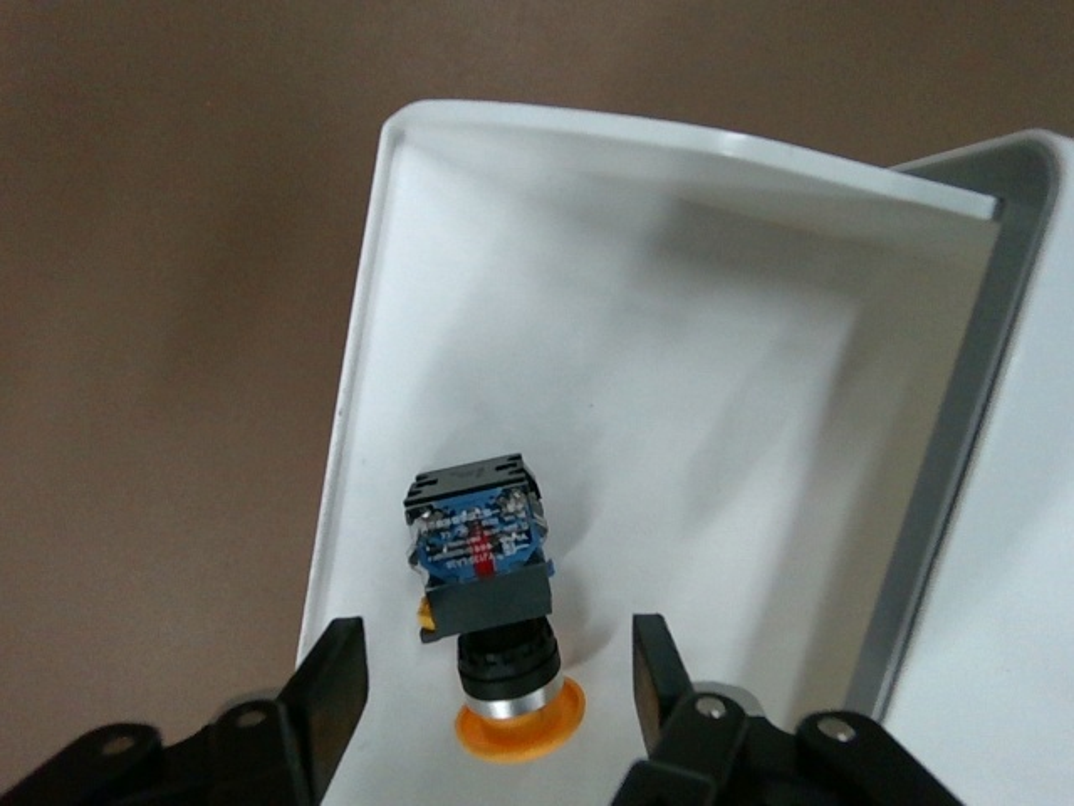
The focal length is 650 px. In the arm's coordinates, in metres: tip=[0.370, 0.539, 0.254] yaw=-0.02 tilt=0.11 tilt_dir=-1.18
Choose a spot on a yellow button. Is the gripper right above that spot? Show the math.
Yellow button: pixel (487, 596)
Spot straight below the gripper: (498, 613)
Error right in the image ≈ -0.003 m
Error up in the image ≈ 0.005 m
Image right, in the arm's axes = (cos(yaw), sin(yaw)) = (cos(-0.02), sin(-0.02)) = (1.000, -0.020)
Image up, in the arm's axes = (-sin(yaw), cos(yaw)) = (0.020, 1.000)
Move = error right × image right + error up × image up = -0.003 × (1.000, -0.020) + 0.005 × (0.020, 1.000) = (-0.003, 0.005) m
Target = tip + move = (0.370, 0.539) + (-0.003, 0.005) = (0.367, 0.544) m
Length of the move = √((-0.003)² + 0.005²) = 0.006 m
Lined up (within 0.02 m)? 0.006 < 0.02, so yes
